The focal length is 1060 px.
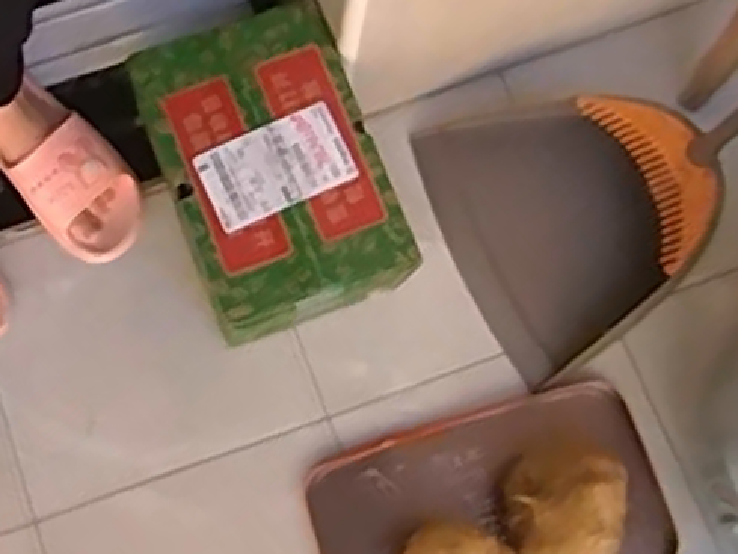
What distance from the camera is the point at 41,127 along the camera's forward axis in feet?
3.244

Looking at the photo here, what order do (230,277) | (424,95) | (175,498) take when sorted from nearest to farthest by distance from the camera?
(230,277)
(175,498)
(424,95)

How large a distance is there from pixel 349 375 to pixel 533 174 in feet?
0.885

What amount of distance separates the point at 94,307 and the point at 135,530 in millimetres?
223

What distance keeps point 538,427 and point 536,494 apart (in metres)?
0.084

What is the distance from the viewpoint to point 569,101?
105.2cm

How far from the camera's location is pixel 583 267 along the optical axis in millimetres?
1057

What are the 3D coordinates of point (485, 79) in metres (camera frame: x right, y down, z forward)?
(0.117, -0.203, 1.108)

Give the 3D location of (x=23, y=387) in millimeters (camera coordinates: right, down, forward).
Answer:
(-337, 108, 1001)

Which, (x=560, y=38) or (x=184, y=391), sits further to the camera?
(x=560, y=38)

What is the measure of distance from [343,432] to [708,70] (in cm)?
50.8

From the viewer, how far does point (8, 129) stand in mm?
980

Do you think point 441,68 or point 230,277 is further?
point 441,68

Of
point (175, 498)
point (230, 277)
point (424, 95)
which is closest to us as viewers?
point (230, 277)

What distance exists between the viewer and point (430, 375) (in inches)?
41.29

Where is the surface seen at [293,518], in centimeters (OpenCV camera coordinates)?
(-7.1, 22.6, 99.1)

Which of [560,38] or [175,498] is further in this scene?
[560,38]

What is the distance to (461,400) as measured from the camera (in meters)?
1.046

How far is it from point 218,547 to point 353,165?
0.378 metres

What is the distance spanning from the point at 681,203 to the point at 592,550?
0.333 meters

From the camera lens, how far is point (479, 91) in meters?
1.100

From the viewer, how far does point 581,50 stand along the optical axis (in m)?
1.176

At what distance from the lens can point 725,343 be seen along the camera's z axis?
3.543 feet
